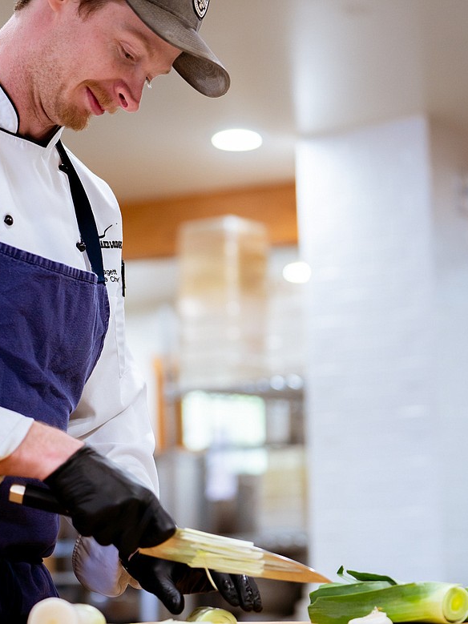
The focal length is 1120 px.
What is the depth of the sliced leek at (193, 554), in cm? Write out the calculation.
Edge pixels: (141, 548), (261, 574)
Actual size ≈ 15.6 cm
Apparent size = √((261 − 141)² + (574 − 548)²) = 123 px
Depth = focal length × actual size ÷ apparent size = 1120 × 15.6 ÷ 123 = 142.0 cm
